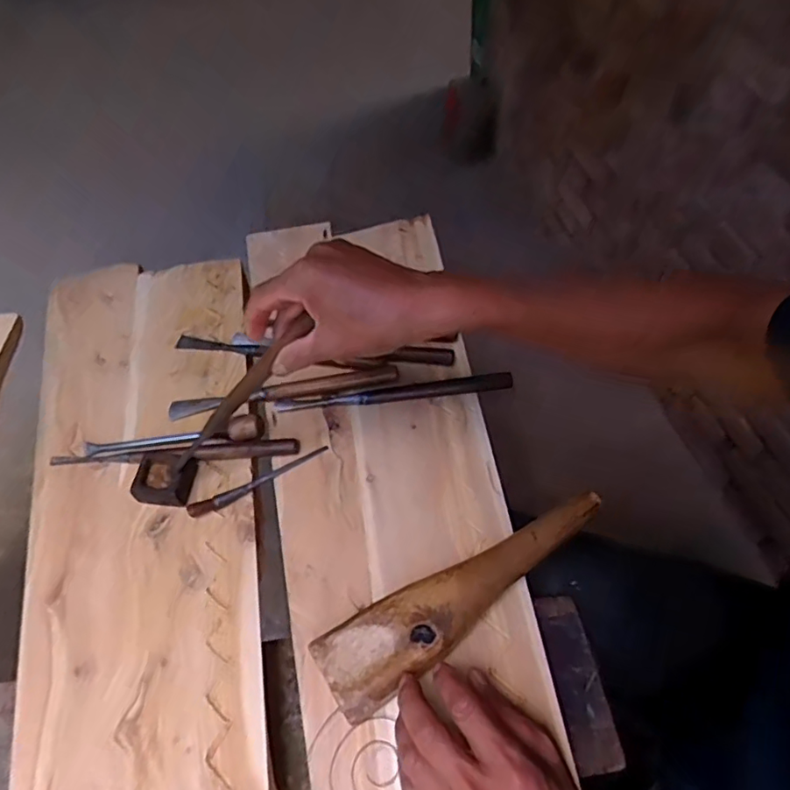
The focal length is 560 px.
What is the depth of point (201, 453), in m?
0.564
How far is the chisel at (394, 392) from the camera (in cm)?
59.7
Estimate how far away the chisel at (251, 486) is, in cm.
55.6
